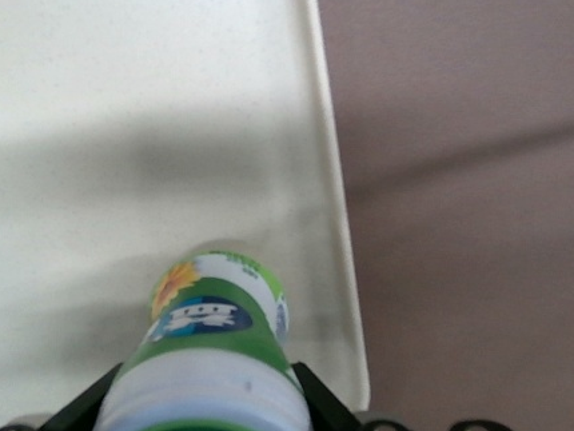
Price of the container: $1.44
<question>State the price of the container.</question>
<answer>The container costs $1.44.</answer>
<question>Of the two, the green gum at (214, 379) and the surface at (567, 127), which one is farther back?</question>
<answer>The surface at (567, 127)</answer>
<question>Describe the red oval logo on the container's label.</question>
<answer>The oval logo is blue, not red.</answer>
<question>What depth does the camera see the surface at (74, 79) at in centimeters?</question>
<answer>Approximately 18.1 cm</answer>
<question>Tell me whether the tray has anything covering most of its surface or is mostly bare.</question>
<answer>The visible part of the tray is mostly bare.</answer>
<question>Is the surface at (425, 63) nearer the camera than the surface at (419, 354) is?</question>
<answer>Yes</answer>
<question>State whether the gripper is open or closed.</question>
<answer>Closed around the container</answer>
